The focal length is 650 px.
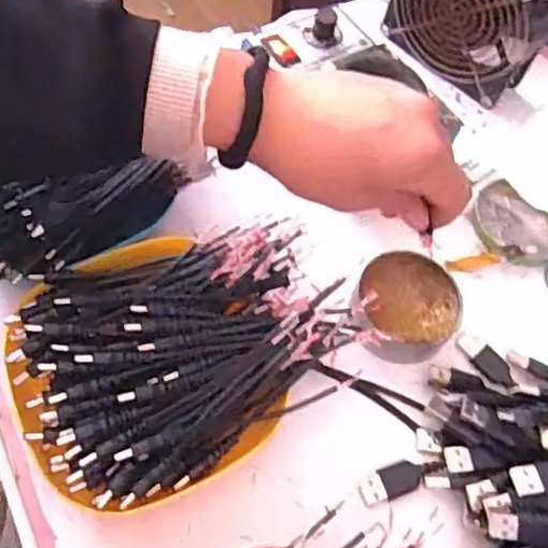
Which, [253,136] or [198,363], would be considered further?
[198,363]

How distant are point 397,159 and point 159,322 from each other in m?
0.148

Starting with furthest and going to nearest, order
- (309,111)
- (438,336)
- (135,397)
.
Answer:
(438,336) > (135,397) > (309,111)

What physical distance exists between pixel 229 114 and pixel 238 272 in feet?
0.326

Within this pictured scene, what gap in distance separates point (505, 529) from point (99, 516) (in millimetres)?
202

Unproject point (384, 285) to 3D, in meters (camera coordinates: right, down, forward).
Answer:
(0.068, 0.006, 0.413)

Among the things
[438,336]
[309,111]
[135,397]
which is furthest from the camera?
[438,336]

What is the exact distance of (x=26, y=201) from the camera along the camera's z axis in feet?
1.198

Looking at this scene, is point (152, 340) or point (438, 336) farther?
point (438, 336)

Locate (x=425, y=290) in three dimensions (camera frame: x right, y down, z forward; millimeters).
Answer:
(93, 8, 414)

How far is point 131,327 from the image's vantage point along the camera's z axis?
0.340 metres

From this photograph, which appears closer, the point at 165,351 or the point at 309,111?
the point at 309,111

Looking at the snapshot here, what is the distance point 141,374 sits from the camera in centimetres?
33.7

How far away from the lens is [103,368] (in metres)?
0.331

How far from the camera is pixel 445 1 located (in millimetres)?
475

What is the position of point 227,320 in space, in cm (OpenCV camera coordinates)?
(-2.6, 2.4, 35.4)

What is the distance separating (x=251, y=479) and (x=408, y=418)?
9.5 cm

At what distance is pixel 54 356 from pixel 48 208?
3.59 inches

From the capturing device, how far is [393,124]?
0.953 ft

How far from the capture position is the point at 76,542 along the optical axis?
34.1 centimetres

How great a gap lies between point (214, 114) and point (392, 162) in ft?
0.282

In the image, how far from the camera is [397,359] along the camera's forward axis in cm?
40.9

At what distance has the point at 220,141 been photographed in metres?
0.306
